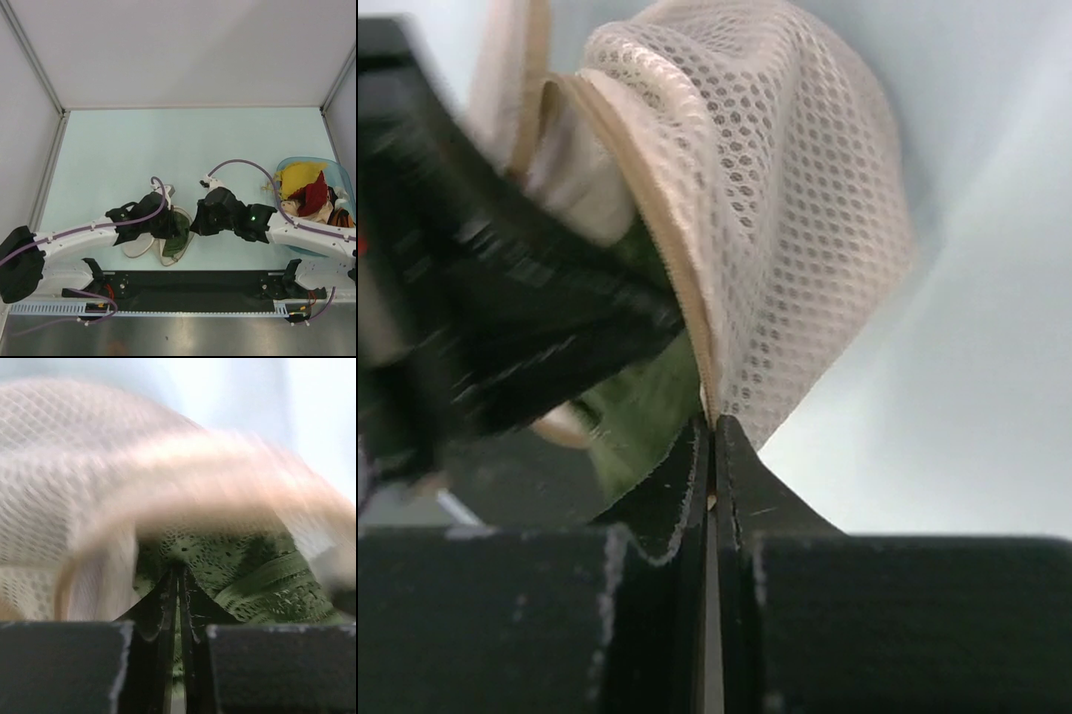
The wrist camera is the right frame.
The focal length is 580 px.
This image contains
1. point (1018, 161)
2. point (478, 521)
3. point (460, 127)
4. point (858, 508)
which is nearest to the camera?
point (460, 127)

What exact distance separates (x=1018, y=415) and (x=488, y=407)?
18.6 cm

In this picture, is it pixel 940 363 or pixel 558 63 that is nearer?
pixel 940 363

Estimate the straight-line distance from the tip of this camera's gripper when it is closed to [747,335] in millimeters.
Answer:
24

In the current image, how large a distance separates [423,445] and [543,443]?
0.189m

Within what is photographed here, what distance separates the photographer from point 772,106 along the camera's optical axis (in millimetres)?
156

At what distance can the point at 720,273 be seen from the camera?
5.53 inches

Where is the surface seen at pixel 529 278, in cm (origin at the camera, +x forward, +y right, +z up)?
(15.0, -4.8, 2.0)

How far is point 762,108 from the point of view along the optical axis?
0.153 meters

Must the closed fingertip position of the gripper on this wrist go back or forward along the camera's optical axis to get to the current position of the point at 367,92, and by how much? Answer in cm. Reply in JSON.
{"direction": "back", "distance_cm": 3.2}

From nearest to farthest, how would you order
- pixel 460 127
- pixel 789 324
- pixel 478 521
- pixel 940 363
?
pixel 460 127 → pixel 789 324 → pixel 940 363 → pixel 478 521

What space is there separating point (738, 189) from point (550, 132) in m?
0.075

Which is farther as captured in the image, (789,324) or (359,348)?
(789,324)

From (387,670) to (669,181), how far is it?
11.5cm

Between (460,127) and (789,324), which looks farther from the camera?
(789,324)

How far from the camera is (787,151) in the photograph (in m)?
0.167

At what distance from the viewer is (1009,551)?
3.3 centimetres

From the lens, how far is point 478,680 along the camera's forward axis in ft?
0.095

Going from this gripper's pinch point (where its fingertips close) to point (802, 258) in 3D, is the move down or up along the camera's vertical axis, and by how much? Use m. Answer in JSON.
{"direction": "up", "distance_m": 0.046}

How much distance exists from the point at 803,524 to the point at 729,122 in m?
0.106

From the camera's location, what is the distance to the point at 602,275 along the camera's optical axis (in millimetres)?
165

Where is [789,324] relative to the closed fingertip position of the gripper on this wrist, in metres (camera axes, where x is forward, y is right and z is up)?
(0.018, 0.022, 0.026)

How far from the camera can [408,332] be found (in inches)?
5.19

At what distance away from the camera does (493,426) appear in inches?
6.74

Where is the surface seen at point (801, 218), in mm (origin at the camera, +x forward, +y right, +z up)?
(171, 25, 41)

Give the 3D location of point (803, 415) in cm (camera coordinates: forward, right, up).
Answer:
(25.9, 3.9, -2.6)

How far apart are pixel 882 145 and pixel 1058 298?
0.272ft
